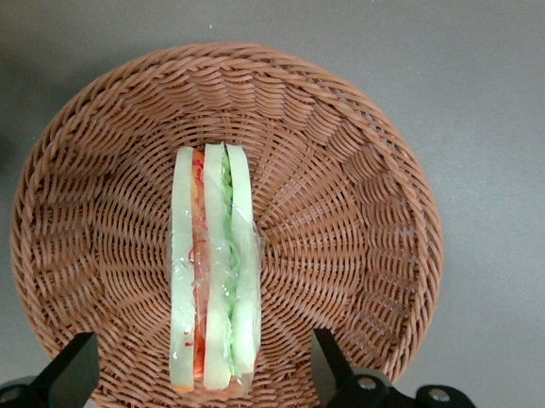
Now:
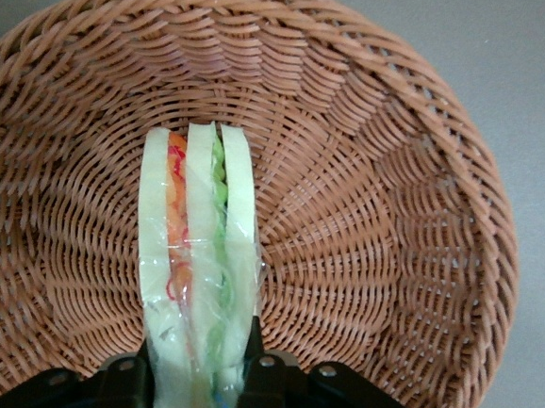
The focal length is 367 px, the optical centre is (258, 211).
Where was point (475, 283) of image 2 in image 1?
[414, 247]
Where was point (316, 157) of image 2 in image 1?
[298, 163]
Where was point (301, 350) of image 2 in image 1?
[295, 310]
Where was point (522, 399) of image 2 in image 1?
[470, 342]
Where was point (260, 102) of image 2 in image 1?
[256, 124]
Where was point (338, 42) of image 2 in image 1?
[305, 86]
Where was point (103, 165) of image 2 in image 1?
[142, 176]
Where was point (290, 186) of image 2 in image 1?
[280, 184]
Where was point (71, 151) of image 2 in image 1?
[117, 166]
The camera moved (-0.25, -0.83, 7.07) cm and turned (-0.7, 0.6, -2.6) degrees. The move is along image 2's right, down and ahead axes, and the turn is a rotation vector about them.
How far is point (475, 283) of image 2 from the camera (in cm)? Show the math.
In image 1: (414, 247)
Lens distortion: small
Corrected for the turn = (414, 247) rotated by (0.7, -0.6, 2.6) degrees = (408, 249)
Parallax in x = 408 - 475 = -67 px
Pixels from centre = 408 - 258 = 150 px
Depth = (focal length * move right - pixels from centre * move ahead) / parallax = (367 * (-0.25) - 150 * 7.07) / (-67) = (-91.75 - 1060.5) / (-67) = -1152.25 / (-67) = 17.2 cm
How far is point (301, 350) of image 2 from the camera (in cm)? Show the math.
In image 1: (295, 310)
Lens distortion: small
Corrected for the turn = (295, 310) rotated by (0.7, -0.6, 2.6) degrees = (287, 307)
Parallax in y = 307 - 350 = -43 px
Pixels from centre = 307 - 211 = 96 px
Depth = (focal length * move down - pixels from centre * move ahead) / parallax = (367 * (-0.83) - 96 * 7.07) / (-43) = (-304.61 - 678.72) / (-43) = -983.33 / (-43) = 22.9 cm
